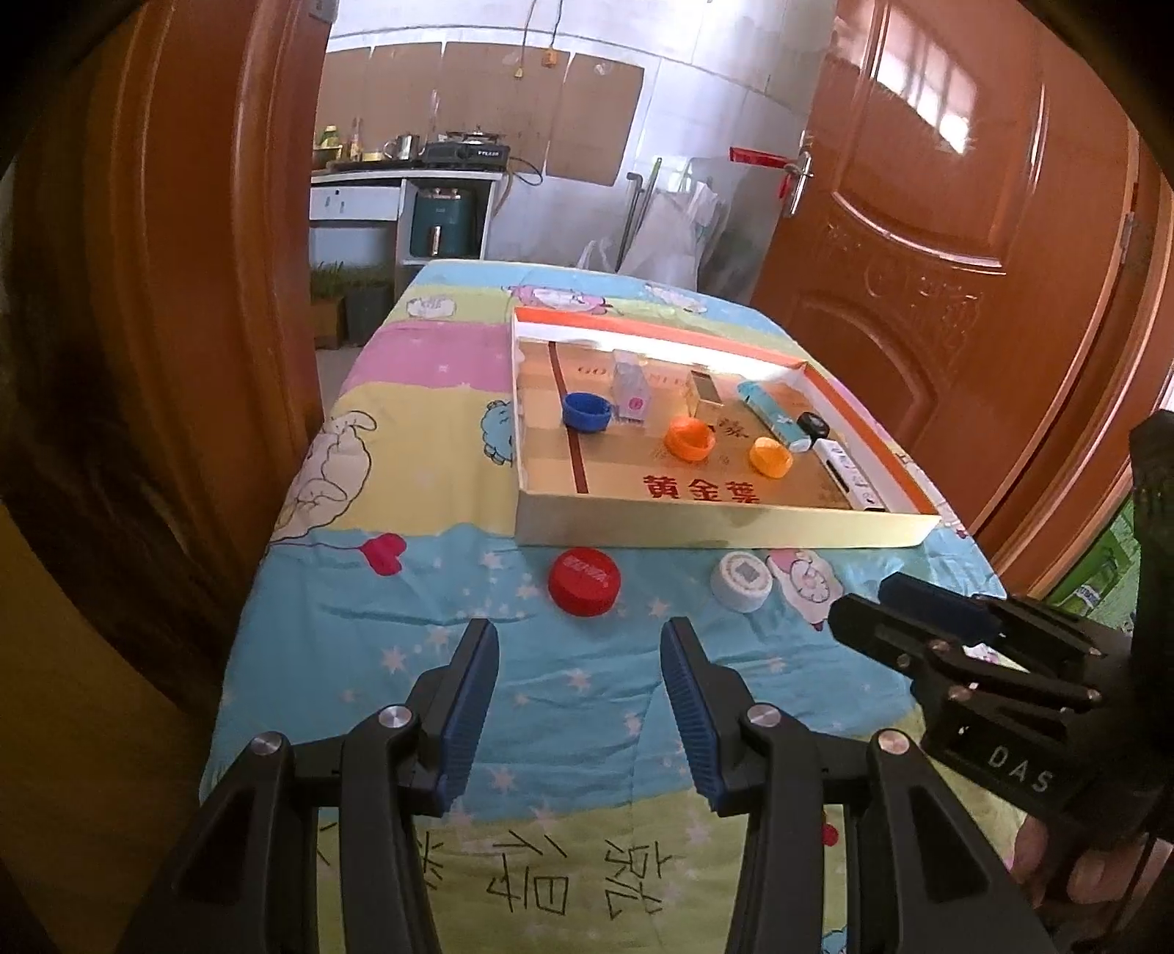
Sweeping your eyes across from the right edge, would the light-blue tube at (771, 410) be seen before or after the midpoint? before
To put the yellow-orange cap at (771, 456) on the opposite side of the blue cap at (585, 410) in the camera's view, should it be moved right or left? left
For a narrow frame that holds only half the photo, left or right, which half should go in so the black cap at (811, 424) is included? right
A card covers exactly one half of the image, left or right. Which half must it be if the white printed tube at (851, 473) is hidden? right
If the white printed tube at (851, 473) were mistakenly moved to exactly where the blue cap at (585, 410) is, would it shift to the right or left? left
